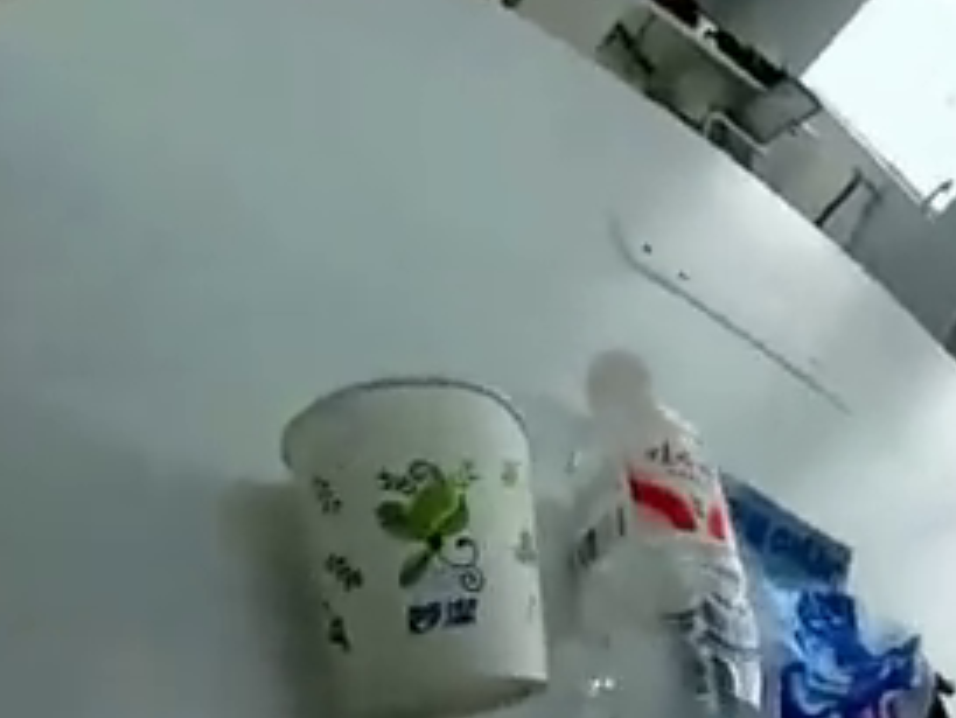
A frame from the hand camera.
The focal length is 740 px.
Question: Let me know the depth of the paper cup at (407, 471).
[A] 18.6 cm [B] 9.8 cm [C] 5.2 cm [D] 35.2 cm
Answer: A

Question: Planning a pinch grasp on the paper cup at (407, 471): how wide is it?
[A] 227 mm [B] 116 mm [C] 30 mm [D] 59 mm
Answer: D

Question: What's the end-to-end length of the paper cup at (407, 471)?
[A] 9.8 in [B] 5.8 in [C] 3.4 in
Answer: C

